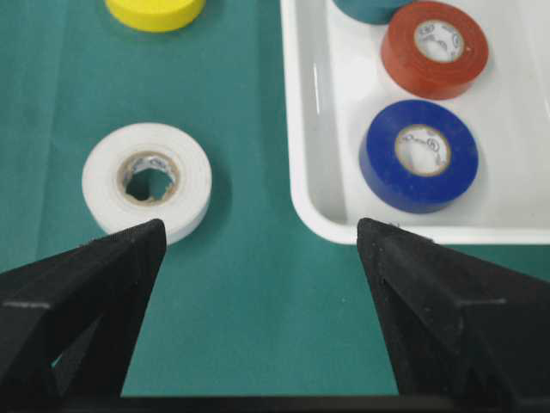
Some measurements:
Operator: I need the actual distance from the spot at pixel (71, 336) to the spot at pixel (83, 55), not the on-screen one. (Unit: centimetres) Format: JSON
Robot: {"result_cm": 31.8}
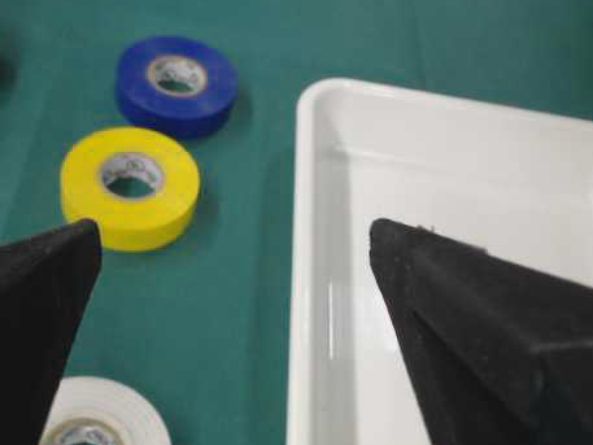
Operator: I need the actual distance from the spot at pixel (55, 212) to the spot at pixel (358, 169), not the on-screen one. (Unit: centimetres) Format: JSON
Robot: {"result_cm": 17.9}
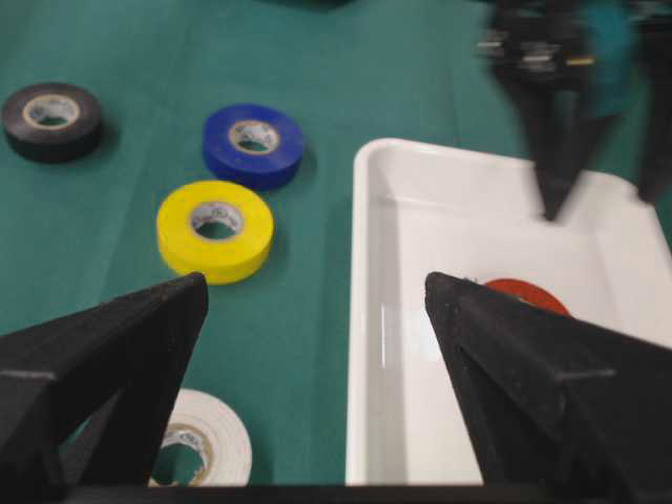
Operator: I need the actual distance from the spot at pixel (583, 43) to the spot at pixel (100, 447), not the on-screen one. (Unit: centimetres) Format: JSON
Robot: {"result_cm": 24.9}
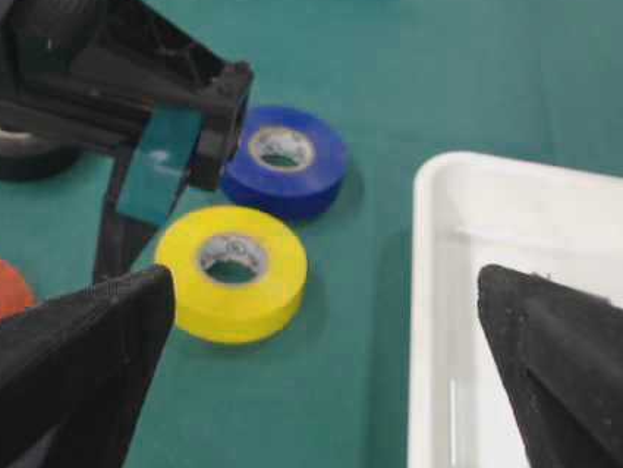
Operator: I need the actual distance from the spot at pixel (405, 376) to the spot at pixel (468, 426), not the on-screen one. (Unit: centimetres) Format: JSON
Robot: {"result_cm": 3.8}
